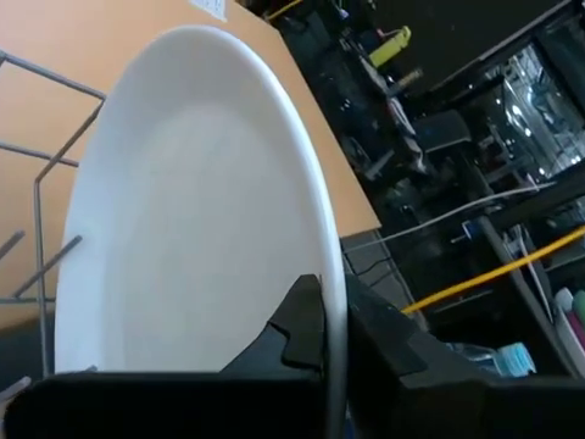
* **greater camera distance (the spot at x=82, y=344, the round white plate @ x=194, y=209):** spot at x=82, y=344
* **nearest pick (the spot at x=541, y=203, the spot at x=268, y=234):** spot at x=268, y=234
* **the spot at x=268, y=234 ↔ the round white plate @ x=194, y=209 distance (cm):** 4.7
* **depth excess of the spot at x=584, y=157 over the spot at x=254, y=239 (cm):** 246.8
